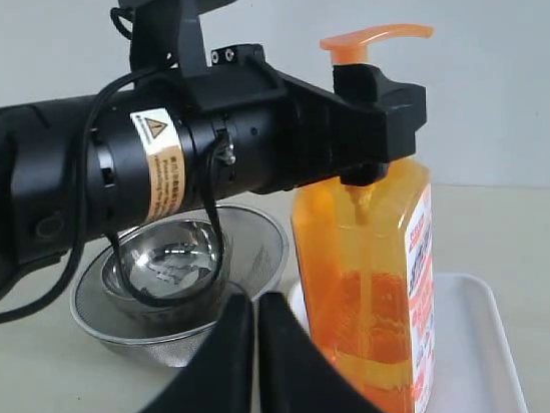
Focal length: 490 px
The spot at pixel (44, 39) to the spot at pixel (373, 364), how far? I need it in m. -> 0.718 metres.
The spot at pixel (90, 167) to the spot at pixel (133, 198), how far? I need it in m. -> 0.024 metres.
The spot at pixel (523, 228) to the spot at pixel (154, 353), how far? I need it in m. -> 0.432 metres.
Tell me the distance between the camera and the spot at pixel (381, 267). I need it in m. -> 0.287 metres.
Give me the range from the camera to the spot at pixel (90, 167). I need it in m. -> 0.209 metres.
Who's closer to the camera, the spot at pixel (523, 228) or the spot at pixel (373, 364)? -> The spot at pixel (373, 364).
